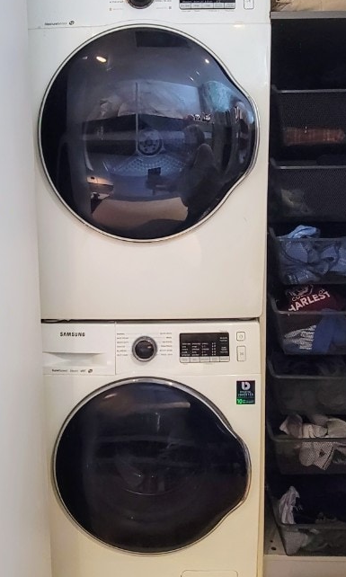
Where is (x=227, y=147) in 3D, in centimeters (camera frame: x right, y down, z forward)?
(12, -30, 116)

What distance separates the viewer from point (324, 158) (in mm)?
1354

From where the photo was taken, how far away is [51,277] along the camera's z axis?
1.22 metres

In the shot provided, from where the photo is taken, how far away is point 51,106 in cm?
116

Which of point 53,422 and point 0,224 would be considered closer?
point 0,224

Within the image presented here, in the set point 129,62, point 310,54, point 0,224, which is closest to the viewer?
point 0,224

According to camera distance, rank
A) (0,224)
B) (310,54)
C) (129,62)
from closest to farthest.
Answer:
(0,224) < (129,62) < (310,54)

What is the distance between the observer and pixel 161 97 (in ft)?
3.79

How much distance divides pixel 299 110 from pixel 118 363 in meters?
0.71

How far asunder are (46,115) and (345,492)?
124cm

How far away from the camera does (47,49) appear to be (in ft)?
3.78

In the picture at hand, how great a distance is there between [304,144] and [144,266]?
0.48m

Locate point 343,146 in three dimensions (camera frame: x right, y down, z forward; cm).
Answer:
(41, -34, 132)

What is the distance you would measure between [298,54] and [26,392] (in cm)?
107

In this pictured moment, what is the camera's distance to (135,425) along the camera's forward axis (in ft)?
4.09

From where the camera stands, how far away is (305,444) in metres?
1.33

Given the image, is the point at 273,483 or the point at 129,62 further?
the point at 273,483

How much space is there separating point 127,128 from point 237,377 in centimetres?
60

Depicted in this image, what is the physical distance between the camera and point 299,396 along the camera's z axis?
1331mm

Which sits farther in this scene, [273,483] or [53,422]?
[273,483]

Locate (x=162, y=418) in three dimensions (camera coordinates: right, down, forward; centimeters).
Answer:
(-3, 30, 124)

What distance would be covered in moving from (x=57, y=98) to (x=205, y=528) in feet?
3.40

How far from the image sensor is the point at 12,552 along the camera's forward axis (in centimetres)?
92
